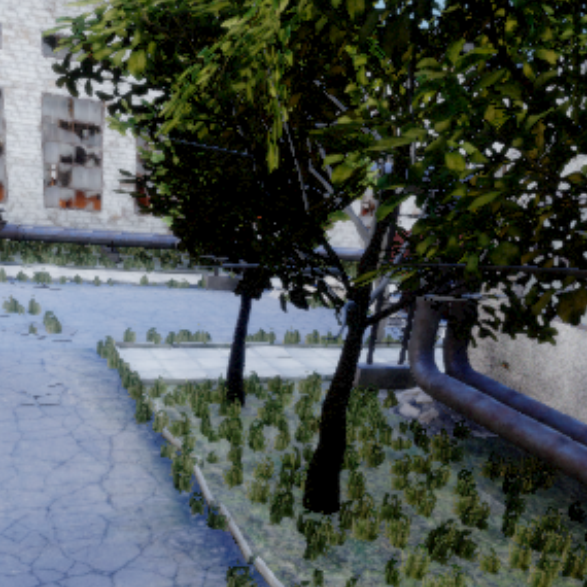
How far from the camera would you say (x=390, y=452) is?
12.9 m

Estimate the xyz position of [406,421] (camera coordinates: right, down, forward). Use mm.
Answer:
(2445, 2827, 14009)

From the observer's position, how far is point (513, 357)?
49.7ft

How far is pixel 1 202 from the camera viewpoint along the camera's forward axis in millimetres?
33229

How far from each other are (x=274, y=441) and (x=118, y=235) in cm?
2121

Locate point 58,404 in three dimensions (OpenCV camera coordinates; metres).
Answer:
(-4.81, 2.34, 13.19)

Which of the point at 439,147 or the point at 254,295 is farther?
the point at 254,295

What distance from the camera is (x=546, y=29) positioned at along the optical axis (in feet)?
20.9

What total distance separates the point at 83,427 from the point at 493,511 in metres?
7.69

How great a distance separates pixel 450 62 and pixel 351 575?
671 centimetres

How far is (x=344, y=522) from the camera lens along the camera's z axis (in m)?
9.58

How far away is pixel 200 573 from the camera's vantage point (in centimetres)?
804

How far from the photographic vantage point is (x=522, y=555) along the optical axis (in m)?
9.12

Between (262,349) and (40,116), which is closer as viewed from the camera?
(262,349)

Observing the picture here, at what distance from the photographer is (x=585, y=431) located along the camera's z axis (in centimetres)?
1187

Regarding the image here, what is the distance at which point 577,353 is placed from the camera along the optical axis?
13591 mm

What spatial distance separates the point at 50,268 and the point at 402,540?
2234 cm

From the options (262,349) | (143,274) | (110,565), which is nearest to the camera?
(110,565)

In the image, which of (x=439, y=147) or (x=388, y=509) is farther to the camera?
(x=388, y=509)

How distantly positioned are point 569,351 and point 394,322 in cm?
1217

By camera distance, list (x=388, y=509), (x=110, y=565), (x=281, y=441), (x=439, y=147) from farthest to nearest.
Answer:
(x=281, y=441) > (x=388, y=509) > (x=110, y=565) > (x=439, y=147)

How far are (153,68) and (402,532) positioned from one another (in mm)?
6966

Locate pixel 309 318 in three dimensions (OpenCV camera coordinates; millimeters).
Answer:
(601, 1115, 24663)
